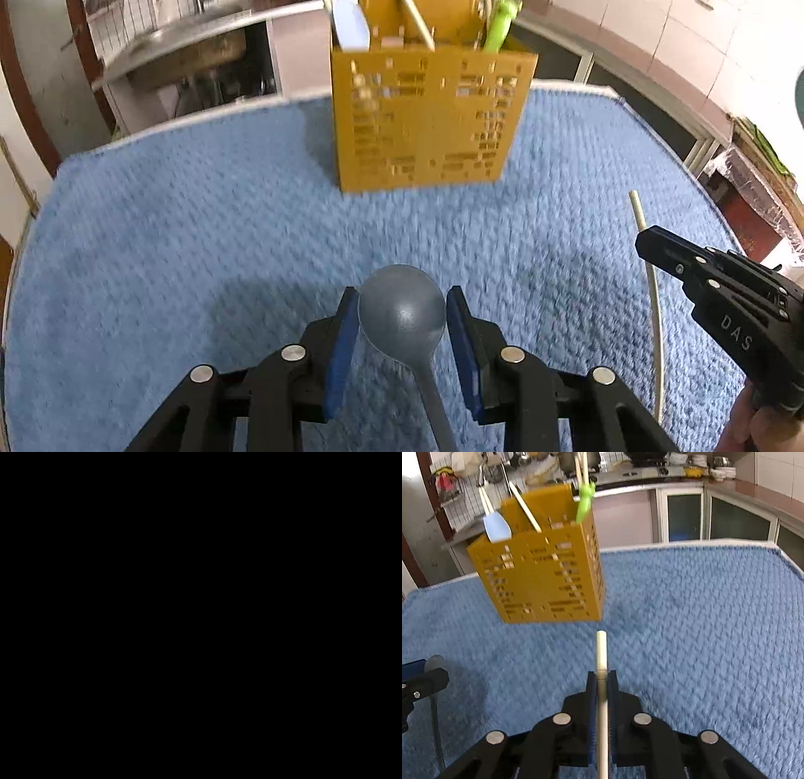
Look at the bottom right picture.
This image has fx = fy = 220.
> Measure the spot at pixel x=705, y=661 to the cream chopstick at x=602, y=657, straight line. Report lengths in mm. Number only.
139
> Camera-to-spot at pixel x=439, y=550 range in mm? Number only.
1400
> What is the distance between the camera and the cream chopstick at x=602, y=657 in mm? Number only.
132
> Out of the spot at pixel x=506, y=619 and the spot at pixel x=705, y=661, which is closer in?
spot at pixel x=705, y=661
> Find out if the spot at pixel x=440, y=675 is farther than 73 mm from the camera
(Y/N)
Y.
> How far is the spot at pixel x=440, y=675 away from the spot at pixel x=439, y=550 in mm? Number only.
1877
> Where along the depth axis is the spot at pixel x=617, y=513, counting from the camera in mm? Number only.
1106
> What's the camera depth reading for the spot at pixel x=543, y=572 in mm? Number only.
240
